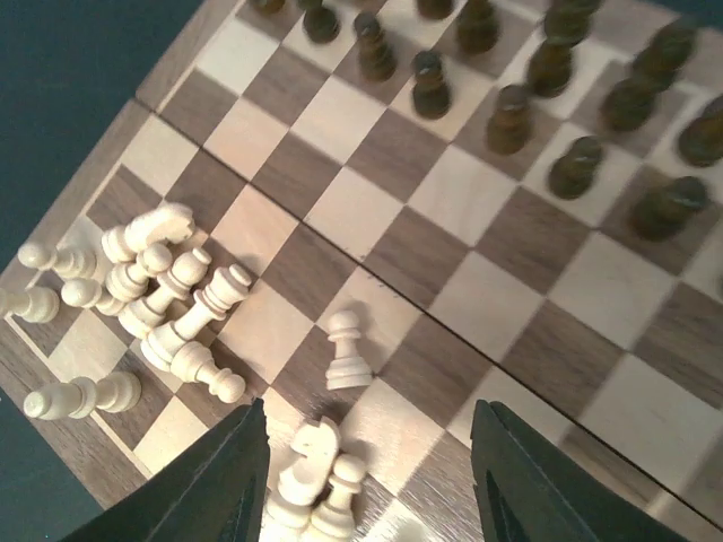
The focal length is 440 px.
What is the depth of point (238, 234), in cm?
18.4
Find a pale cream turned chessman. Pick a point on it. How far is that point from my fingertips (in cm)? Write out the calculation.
Where the fingertips would meet: at (369, 426), depth ~ 9.6 cm
Pale cream turned chessman: at (114, 394), depth ~ 17.3 cm
Ahead = object depth - fingertip depth = 17.3 - 9.6 = 7.7 cm
Right of the fingertips ~ -9.8 cm
Down from the fingertips ~ 1.5 cm
Total distance = sqrt(ahead**2 + right**2 + down**2) = sqrt(7.7**2 + (-9.8)**2 + 1.5**2) = 12.6 cm
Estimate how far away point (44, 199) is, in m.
0.245
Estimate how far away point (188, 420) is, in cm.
17.7
